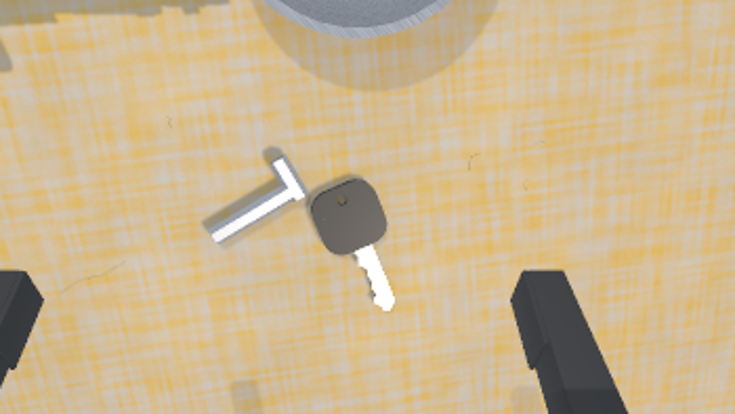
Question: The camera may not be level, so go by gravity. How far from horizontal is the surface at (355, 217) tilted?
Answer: 0°

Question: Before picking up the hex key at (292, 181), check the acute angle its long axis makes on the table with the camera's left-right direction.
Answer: 29°

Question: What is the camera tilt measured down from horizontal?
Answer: 73°

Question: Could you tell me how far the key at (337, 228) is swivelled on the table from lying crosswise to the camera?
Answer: 69°

